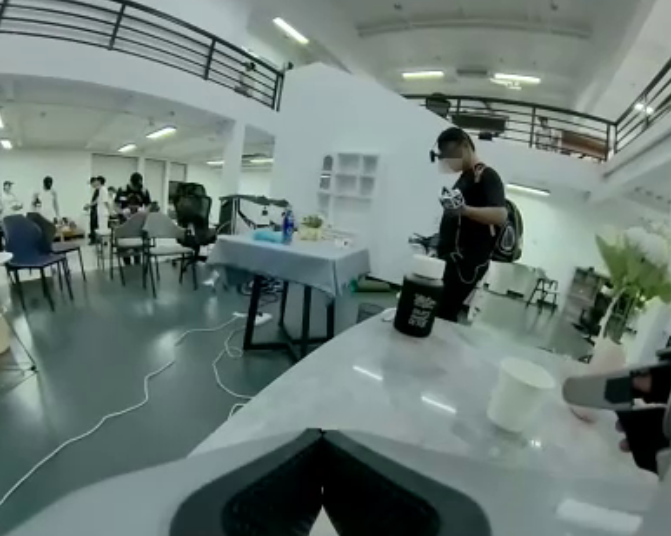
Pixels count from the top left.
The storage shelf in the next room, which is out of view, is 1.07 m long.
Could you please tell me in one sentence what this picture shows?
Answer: It shows a bright, open indoor space seen over a glossy white table with a gripper in the foreground, and a person in black standing nearby.
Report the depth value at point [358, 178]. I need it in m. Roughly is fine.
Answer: 3.9
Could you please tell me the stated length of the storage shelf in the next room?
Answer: 1.07 m
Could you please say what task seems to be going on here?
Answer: A gripper seems to be set up to handle items on the white table.
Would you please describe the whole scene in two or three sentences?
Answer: A large white room with railed upper levels has tables, chairs and a white cable running across a dark grey-green floor. In front is a glossy white table with a black container, a white cup and a vase of flowers, with gripper jaws at the bottom edge. A person in black with a backpack stands beyond the table, and several other people are in the background on the left.
